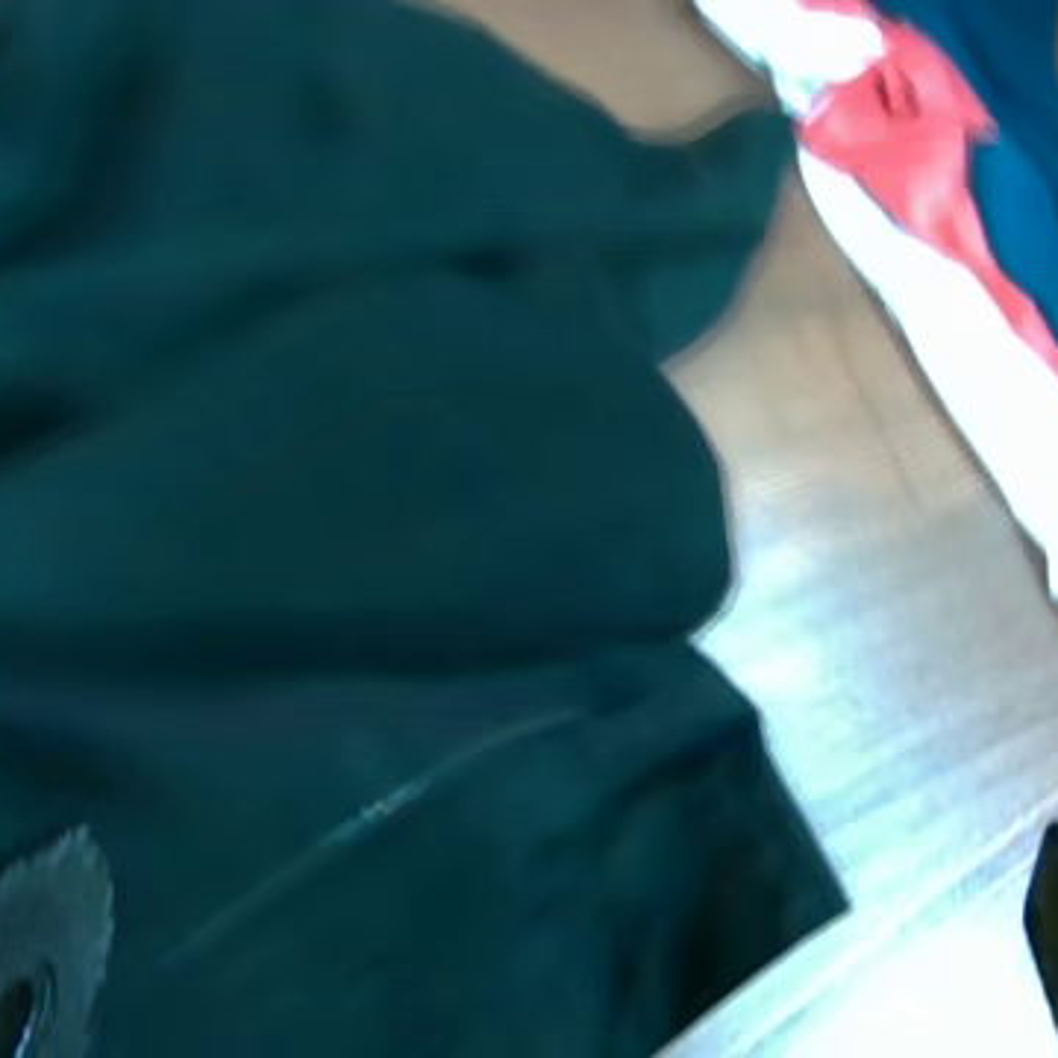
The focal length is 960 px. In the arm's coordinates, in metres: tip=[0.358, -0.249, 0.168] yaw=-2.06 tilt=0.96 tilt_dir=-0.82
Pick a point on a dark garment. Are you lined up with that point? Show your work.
Dark garment: pixel (180, 518)
Spot straight below the gripper: (282, 927)
Gap right in the picture ≈ -0.042 m
Gap up in the picture ≈ 0.107 m
Picture right, in the arm's axes = (cos(yaw), sin(yaw)) = (cos(-2.06), sin(-2.06)) = (-0.470, -0.883)
Picture up, in the arm's axes = (-sin(yaw), cos(yaw)) = (0.883, -0.470)
Move = gap right × picture right + gap up × picture up = -0.042 × (-0.470, -0.883) + 0.107 × (0.883, -0.470) = (0.114, -0.013) m
New position = tip + move = (0.358, -0.249) + (0.114, -0.013) = (0.472, -0.262) m
Distance to move = √(0.114² + (-0.013)²) = 0.115 m
Lined up (within 0.02 m)? 0.115 ≥ 0.02, so no
